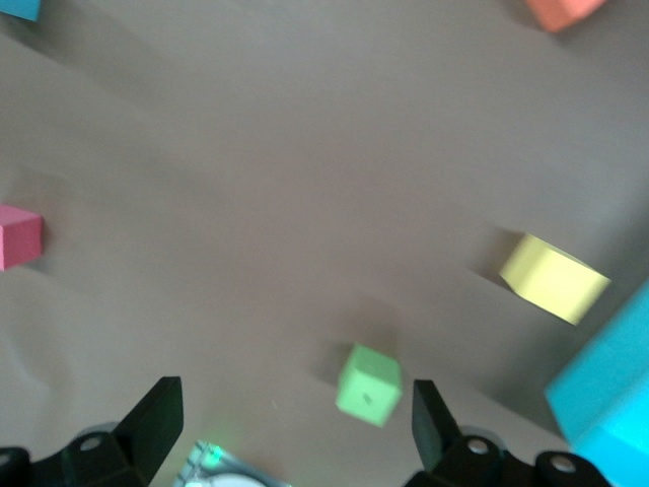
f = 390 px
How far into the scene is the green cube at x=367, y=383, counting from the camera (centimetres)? 47.7 centimetres
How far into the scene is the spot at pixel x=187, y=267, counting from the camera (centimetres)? 52.4 centimetres
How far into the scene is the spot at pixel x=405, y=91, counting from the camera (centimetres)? 43.1 centimetres
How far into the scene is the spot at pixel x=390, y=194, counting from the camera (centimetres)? 46.5 centimetres
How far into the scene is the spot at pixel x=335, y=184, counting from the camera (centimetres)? 46.9 centimetres
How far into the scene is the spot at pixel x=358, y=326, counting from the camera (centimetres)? 52.1 centimetres
